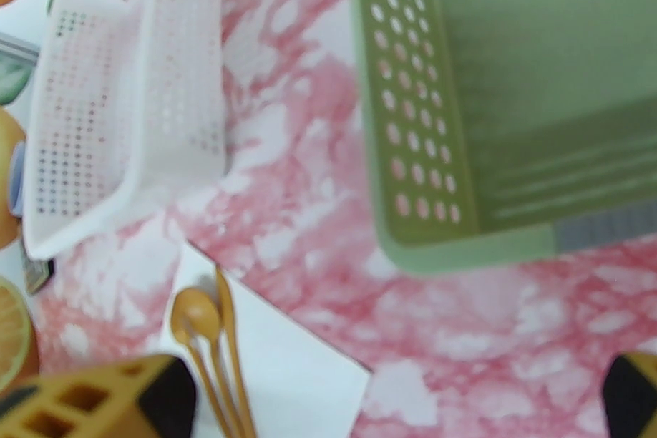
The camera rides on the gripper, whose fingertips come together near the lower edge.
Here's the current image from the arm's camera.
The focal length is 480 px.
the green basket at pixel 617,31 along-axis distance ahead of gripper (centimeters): 17.0
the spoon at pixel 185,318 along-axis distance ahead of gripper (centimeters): 17.7
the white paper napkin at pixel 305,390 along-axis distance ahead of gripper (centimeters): 12.2
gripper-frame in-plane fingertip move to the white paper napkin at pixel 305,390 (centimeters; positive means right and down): (-6.4, +17.6)
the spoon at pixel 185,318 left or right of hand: left
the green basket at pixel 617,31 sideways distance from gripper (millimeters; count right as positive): +110
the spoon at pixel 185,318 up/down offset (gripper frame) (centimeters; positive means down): +17.6
